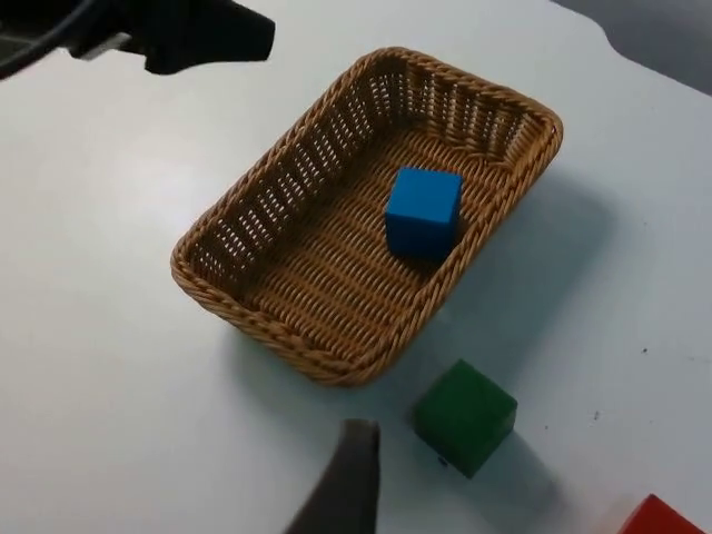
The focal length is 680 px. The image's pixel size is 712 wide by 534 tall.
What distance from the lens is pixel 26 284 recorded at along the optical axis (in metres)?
0.60

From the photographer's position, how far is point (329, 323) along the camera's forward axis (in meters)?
0.54

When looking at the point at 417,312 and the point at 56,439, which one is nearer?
the point at 417,312

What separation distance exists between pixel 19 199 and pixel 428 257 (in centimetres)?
39.6

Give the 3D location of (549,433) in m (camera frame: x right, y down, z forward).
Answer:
(0.137, 0.104, 0.482)

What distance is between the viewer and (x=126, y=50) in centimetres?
34.3

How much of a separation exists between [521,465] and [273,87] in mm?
444

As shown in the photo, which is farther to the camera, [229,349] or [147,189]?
[147,189]

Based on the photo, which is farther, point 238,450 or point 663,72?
point 663,72

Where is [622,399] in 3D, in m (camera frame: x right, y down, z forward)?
(0.191, 0.081, 0.489)

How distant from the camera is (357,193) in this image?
0.60m

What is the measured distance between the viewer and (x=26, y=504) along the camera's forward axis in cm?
49.4

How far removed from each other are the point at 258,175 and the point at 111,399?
0.693 feet

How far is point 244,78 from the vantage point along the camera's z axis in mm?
708

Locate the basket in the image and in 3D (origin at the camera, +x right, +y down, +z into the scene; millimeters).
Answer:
[312,362], at (-29, 51, 454)

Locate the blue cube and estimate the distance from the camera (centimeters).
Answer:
[423, 211], 51.4 centimeters

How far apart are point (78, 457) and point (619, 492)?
0.39 m

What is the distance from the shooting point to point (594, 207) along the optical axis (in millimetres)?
578

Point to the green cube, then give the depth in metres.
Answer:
(465, 414), 0.442 metres

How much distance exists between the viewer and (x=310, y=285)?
559 mm
